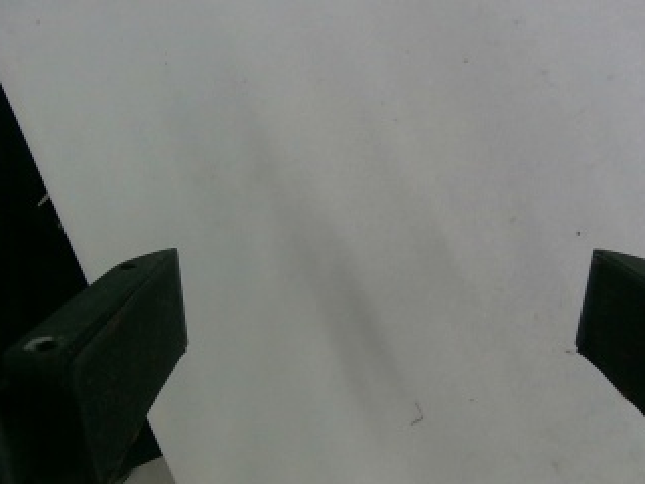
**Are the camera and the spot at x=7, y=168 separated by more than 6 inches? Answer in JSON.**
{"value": true}

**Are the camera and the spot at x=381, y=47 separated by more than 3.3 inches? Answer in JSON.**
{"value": true}

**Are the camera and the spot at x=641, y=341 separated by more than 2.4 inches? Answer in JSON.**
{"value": true}

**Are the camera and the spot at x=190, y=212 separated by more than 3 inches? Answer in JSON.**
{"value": true}

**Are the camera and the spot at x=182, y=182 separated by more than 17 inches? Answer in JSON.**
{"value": false}

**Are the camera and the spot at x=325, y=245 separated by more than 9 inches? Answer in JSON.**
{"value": false}

